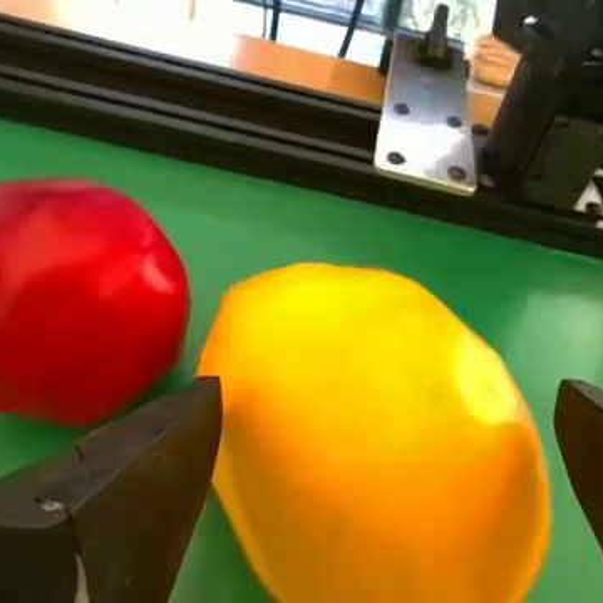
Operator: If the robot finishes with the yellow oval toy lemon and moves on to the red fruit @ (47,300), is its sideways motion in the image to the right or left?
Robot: left
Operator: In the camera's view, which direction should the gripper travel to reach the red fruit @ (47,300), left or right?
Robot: left
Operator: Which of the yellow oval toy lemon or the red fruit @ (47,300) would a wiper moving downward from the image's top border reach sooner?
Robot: the red fruit
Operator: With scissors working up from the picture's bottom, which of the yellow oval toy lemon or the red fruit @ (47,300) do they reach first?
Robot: the yellow oval toy lemon
